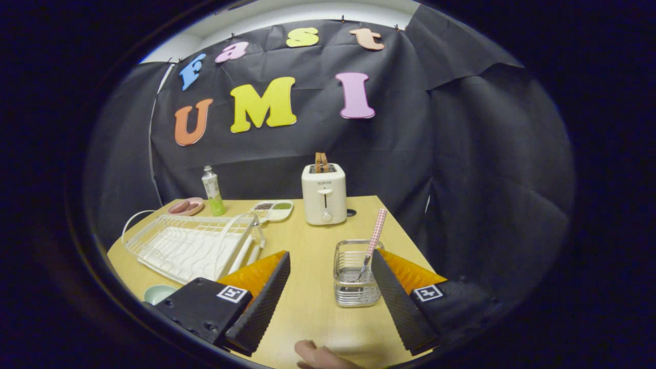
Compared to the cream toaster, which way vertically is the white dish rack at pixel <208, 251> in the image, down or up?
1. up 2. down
2

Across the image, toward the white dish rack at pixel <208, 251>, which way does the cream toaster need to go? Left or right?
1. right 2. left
2

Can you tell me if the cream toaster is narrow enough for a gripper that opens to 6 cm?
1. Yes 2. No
2

